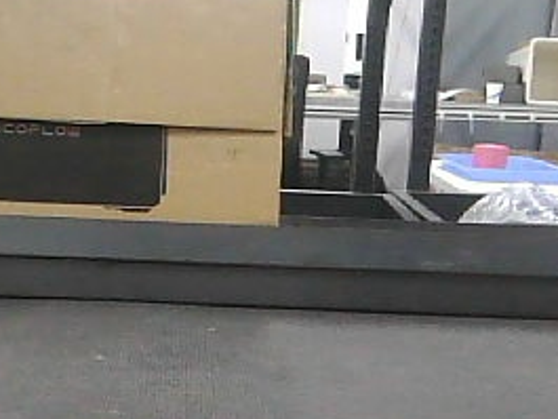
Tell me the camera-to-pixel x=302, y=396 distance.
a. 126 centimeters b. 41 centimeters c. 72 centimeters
c
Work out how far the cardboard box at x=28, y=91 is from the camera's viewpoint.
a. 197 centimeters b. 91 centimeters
b
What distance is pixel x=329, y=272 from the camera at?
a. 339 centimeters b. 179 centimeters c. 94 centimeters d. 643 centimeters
c
